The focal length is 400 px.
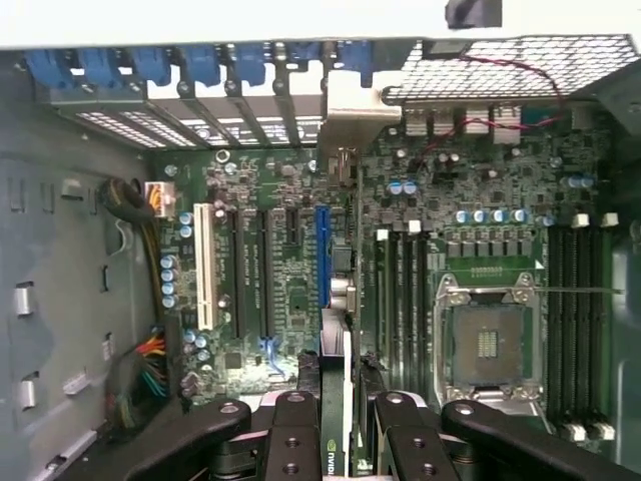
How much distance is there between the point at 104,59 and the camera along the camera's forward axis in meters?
0.151

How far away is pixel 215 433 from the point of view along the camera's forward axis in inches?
3.52

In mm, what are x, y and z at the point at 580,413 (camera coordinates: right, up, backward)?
(187, -121, -279)

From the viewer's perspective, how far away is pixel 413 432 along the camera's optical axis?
8.8 centimetres

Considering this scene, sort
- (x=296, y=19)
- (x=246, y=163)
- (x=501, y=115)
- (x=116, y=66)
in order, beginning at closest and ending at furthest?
(x=296, y=19) → (x=116, y=66) → (x=501, y=115) → (x=246, y=163)

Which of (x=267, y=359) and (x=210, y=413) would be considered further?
(x=267, y=359)

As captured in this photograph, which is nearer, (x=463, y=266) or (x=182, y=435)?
(x=182, y=435)

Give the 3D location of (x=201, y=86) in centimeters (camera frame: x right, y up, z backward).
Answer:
(-5.0, 6.8, -16.7)

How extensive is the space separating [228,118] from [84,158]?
0.255 feet

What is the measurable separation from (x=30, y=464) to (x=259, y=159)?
0.204 metres

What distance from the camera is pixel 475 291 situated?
10.81 inches

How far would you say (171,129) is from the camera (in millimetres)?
219

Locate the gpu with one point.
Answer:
(341,351)

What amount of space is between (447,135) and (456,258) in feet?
0.278

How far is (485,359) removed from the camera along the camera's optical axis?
0.922 feet

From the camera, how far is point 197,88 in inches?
6.60

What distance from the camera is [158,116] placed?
0.629 ft

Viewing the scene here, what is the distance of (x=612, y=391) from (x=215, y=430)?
30.9 centimetres
